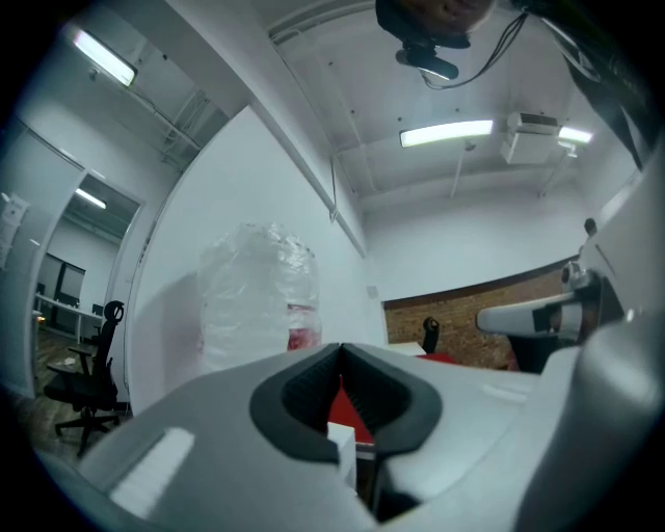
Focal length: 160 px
Who is nearer to the camera, the bottle at x=255, y=296 or point x=331, y=179? Answer: bottle at x=255, y=296
So how far away from us is point x=196, y=338 in this picture? Report lengths in inches. A rough figure will do. Digits only. Answer: 11
What is the depth value of point x=370, y=262? Report lengths in inches. A rough figure will do. Digits only. Answer: 94
between point x=268, y=219 and point x=304, y=274 which is further from camera Answer: point x=268, y=219
Tell me how far into the scene point x=352, y=284 sits, measured from the camera. Report lengths in inches. A rough figure will do. Digits only. Answer: 61
Quick one: depth of point x=366, y=245? Report lengths in inches. A rough figure will do. Digits only. Answer: 95
